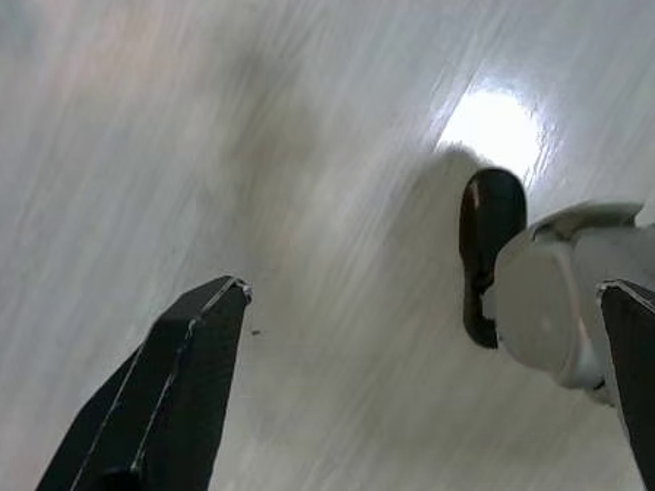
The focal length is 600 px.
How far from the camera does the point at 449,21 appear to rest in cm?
56.9

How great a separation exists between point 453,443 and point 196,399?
0.606m

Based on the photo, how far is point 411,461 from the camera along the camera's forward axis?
0.658m

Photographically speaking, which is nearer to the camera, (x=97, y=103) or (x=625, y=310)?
(x=625, y=310)

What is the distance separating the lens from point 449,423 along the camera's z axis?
636mm

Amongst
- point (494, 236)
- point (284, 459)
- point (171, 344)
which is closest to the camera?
point (171, 344)

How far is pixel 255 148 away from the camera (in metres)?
0.621

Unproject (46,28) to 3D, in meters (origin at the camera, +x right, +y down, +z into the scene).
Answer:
(-0.288, -0.225, 0.632)

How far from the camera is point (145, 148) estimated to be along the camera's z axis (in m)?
0.638

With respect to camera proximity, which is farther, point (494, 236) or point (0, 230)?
point (0, 230)

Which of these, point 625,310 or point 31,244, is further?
point 31,244

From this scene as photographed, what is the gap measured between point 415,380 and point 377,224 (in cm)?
17.2

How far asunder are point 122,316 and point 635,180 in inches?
22.30

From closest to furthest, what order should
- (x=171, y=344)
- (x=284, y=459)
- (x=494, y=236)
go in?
(x=171, y=344) < (x=494, y=236) < (x=284, y=459)

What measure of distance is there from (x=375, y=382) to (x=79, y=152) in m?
0.396

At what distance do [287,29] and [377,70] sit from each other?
9.9cm

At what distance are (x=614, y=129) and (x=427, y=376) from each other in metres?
0.321

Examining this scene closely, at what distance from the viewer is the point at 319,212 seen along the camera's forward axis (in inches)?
24.75

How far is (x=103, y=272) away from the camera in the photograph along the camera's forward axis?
26.38 inches

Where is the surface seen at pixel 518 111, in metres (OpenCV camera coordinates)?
(0.191, -0.135, 0.577)

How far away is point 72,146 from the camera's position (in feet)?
2.132

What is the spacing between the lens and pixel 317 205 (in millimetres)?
627

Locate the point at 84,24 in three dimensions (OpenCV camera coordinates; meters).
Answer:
(-0.248, -0.228, 0.624)
